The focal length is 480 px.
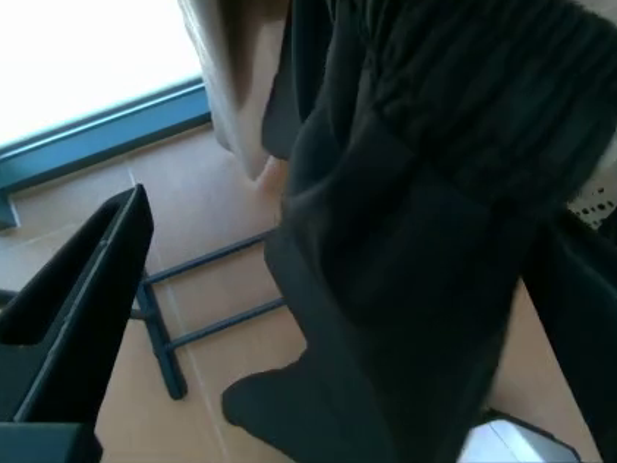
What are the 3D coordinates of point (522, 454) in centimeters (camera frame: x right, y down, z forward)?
(38.1, 39.9, 86.7)

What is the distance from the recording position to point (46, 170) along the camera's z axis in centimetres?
111.4

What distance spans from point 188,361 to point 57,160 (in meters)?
0.570

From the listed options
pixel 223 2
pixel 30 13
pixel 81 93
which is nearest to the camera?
pixel 223 2

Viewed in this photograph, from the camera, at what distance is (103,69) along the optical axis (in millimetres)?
989

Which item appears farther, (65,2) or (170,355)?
(170,355)

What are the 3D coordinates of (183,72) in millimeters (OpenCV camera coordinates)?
(-298, -380, 1119)

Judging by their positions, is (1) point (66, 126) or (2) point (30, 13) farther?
(1) point (66, 126)

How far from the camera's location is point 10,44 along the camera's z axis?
2.687 feet

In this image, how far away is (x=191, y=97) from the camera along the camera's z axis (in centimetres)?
116.4

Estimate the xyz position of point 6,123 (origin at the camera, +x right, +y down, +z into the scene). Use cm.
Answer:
(-67.5, -24.1, 103.4)

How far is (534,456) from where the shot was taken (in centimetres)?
86.5

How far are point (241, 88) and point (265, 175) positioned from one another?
474mm

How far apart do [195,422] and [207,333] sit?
20.0 cm

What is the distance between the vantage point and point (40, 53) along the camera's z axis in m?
0.873

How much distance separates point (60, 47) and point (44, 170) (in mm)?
352

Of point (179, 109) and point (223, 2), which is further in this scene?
point (179, 109)

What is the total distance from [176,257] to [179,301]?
0.105 m

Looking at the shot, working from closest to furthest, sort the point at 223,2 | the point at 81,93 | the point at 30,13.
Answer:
the point at 223,2 < the point at 30,13 < the point at 81,93

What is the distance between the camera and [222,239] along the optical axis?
1.160 m

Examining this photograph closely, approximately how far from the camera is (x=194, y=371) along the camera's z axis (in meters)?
1.102

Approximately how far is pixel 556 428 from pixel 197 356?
33.53 inches

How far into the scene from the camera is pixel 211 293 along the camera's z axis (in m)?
1.137
